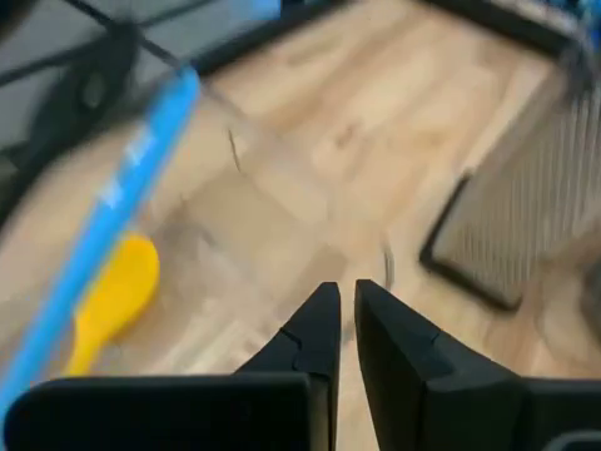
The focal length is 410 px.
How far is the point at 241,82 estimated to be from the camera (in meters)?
0.408

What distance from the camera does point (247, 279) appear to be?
27.0 cm

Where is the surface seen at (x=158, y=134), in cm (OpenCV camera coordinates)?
(-6.8, -4.3, 19.5)

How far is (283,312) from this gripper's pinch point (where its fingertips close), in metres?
0.156

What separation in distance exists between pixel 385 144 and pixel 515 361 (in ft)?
0.703

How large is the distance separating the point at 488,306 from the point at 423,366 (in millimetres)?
252

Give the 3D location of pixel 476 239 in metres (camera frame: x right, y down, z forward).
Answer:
(0.114, 0.009, 0.259)

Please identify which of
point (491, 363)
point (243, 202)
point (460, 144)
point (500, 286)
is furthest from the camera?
point (460, 144)

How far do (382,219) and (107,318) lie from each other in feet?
0.670

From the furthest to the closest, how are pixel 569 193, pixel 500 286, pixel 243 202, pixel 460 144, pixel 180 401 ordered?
pixel 460 144, pixel 243 202, pixel 500 286, pixel 569 193, pixel 180 401

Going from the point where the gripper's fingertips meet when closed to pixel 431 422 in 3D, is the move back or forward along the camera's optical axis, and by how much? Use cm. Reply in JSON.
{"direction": "back", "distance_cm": 5.3}

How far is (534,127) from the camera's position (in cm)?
20.2

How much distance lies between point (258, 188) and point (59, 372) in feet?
0.585

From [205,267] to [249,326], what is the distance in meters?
0.051

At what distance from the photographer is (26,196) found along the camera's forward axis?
11.23 inches

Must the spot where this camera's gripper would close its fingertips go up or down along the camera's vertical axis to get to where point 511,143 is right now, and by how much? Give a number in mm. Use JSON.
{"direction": "up", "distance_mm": 66}

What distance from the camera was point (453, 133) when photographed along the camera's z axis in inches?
16.12

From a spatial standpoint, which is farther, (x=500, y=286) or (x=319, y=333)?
(x=500, y=286)

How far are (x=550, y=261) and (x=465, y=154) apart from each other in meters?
0.176

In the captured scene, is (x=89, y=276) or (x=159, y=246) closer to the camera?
(x=89, y=276)

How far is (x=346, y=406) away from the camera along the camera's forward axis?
22.7cm

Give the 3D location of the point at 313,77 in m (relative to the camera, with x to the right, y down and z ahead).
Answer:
(0.014, -0.158, 0.434)

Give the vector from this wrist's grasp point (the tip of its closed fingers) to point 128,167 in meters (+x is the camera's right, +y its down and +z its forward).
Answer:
(-0.092, -0.047, 0.079)

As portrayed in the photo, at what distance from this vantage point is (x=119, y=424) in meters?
0.036

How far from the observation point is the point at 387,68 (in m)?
0.471

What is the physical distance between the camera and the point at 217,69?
40.9cm

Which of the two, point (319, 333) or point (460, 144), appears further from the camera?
point (460, 144)
